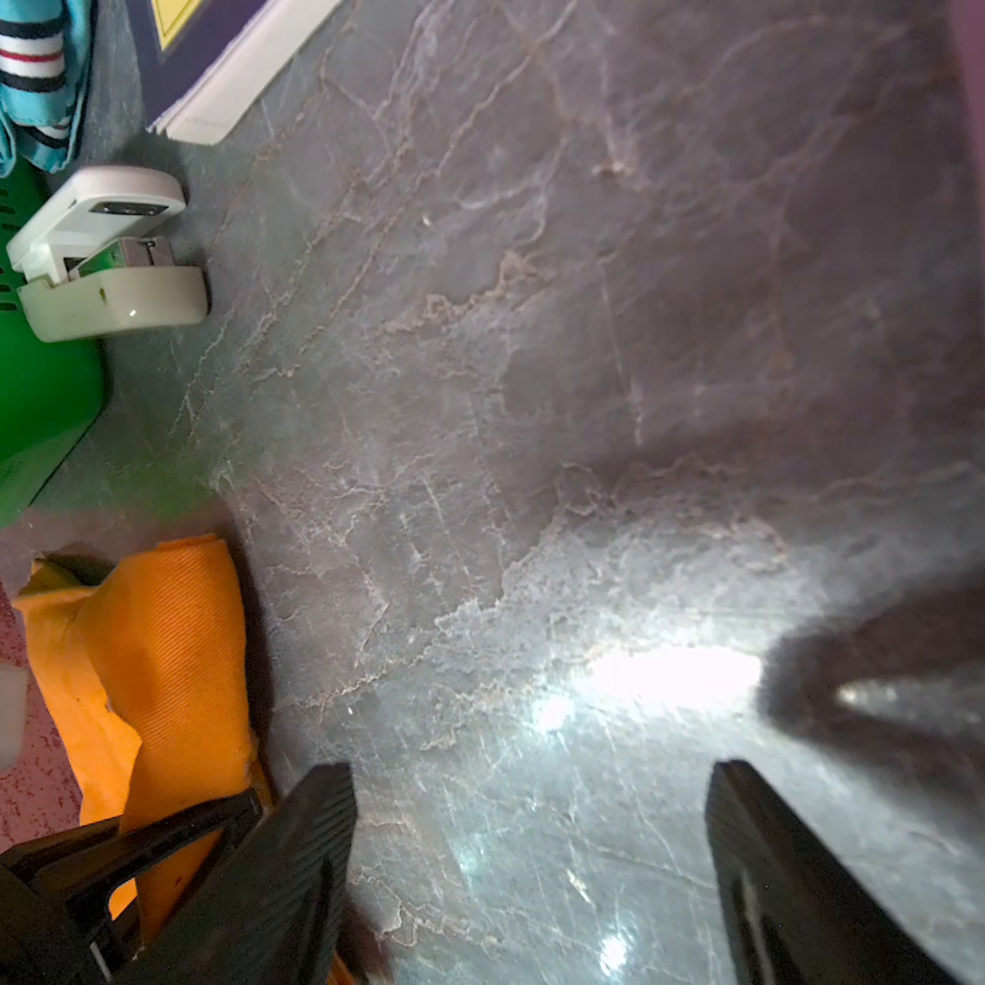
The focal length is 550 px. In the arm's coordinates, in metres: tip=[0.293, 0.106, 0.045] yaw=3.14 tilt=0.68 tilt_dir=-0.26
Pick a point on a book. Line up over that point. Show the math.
Book: at (217, 49)
Going straight down, the gripper lands at: (627, 690)
Gap right in the picture ≈ -0.107 m
Gap up in the picture ≈ 0.131 m
Picture right, in the arm's axes = (cos(yaw), sin(yaw)) = (cos(3.14), sin(3.14)) = (-1.000, 0.002)
Picture up, in the arm's axes = (-sin(yaw), cos(yaw)) = (-0.002, -1.000)
Move = gap right × picture right + gap up × picture up = -0.107 × (-1.000, 0.002) + 0.131 × (-0.002, -1.000) = (0.107, -0.131) m
Target = tip + move = (0.293, 0.106) + (0.107, -0.131) = (0.400, -0.025) m
Distance to move = √(0.107² + (-0.131)²) = 0.169 m
Lined up before moving (within 0.02 m)? 0.169 ≥ 0.02, so no
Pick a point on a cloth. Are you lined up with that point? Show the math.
Cloth: at (15, 49)
Going straight down, the gripper lands at: (627, 690)
Gap right in the picture ≈ -0.210 m
Gap up in the picture ≈ 0.149 m
Picture right, in the arm's axes = (cos(yaw), sin(yaw)) = (cos(3.14), sin(3.14)) = (-1.000, 0.002)
Picture up, in the arm's axes = (-sin(yaw), cos(yaw)) = (-0.002, -1.000)
Move = gap right × picture right + gap up × picture up = -0.210 × (-1.000, 0.002) + 0.149 × (-0.002, -1.000) = (0.210, -0.149) m
Target = tip + move = (0.293, 0.106) + (0.210, -0.149) = (0.503, -0.043) m
Distance to move = √(0.210² + (-0.149)²) = 0.257 m
Lined up (within 0.02 m)? 0.257 ≥ 0.02, so no
